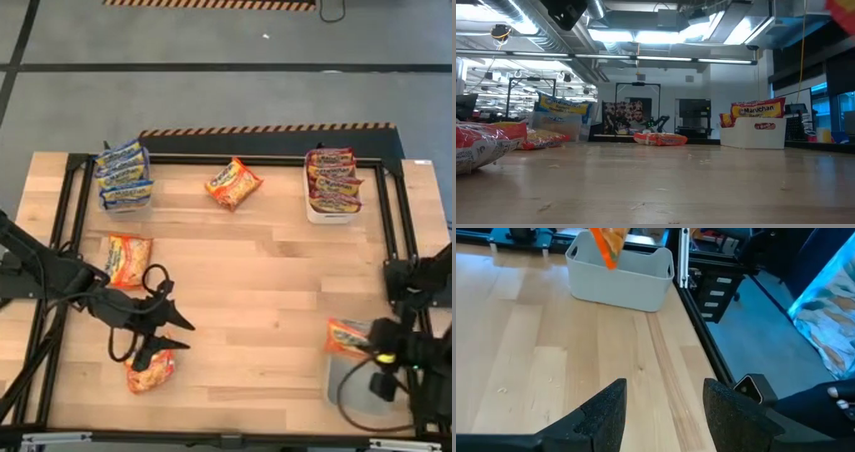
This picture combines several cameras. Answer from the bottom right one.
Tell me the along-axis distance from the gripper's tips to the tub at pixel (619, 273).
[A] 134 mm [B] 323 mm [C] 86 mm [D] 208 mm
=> [B] 323 mm
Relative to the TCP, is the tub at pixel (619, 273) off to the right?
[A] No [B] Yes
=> [A] No
